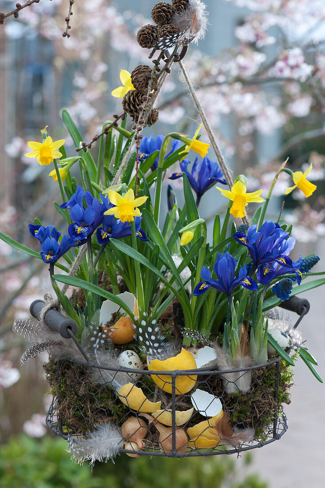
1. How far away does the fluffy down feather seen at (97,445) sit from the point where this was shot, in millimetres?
701 millimetres
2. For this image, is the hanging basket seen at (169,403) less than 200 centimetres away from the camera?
yes
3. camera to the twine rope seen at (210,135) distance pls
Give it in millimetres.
761 millimetres
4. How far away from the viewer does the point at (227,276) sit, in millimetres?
696 millimetres
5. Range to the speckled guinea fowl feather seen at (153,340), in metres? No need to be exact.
0.73 metres
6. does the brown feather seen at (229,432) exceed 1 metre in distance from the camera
no
